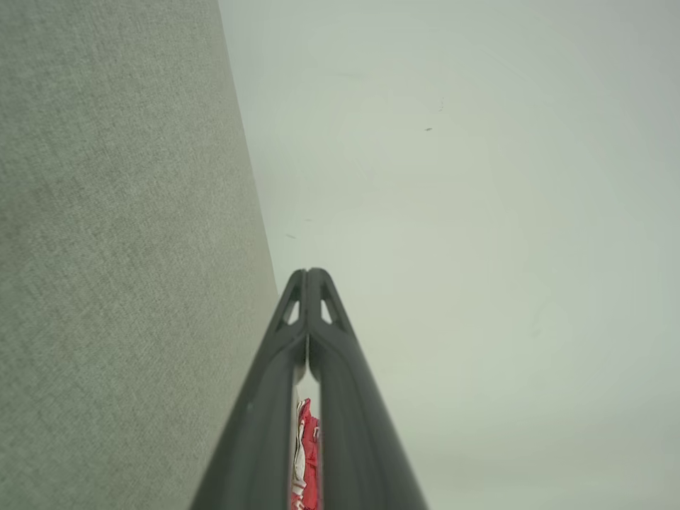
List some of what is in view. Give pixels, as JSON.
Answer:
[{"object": "garment", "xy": [311, 454]}]

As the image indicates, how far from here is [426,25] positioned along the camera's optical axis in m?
0.468

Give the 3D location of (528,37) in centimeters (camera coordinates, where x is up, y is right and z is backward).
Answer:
(27.9, 24.0, -46.3)

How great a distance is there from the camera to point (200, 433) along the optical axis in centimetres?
26.3

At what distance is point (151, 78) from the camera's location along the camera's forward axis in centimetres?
23.4

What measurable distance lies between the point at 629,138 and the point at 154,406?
659 millimetres

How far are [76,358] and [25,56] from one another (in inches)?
5.53

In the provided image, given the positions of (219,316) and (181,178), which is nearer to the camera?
(181,178)

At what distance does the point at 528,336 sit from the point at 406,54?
1.710 feet

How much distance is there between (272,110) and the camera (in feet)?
1.647

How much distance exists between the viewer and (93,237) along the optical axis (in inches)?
6.58

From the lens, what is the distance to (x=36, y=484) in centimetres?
12.6

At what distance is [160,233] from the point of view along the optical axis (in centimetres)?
22.9

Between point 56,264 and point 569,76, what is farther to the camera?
point 569,76

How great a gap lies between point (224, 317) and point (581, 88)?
21.41 inches

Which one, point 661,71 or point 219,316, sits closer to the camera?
point 219,316

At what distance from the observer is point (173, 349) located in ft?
0.767

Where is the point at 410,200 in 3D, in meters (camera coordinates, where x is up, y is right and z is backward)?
(0.085, 0.108, -0.549)
